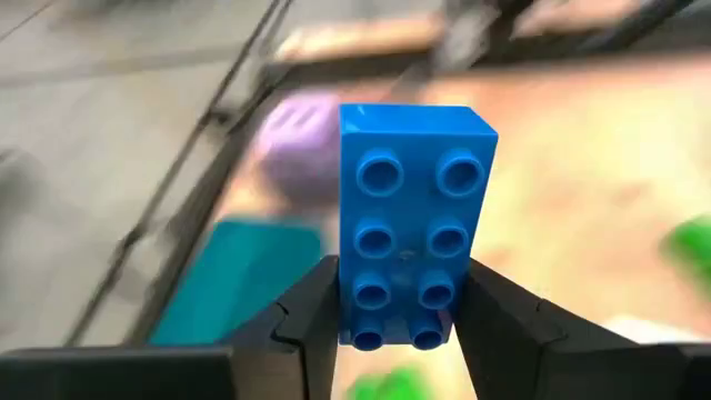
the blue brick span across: 0.030 metres
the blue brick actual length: 0.063 metres
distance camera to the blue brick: 0.078 metres
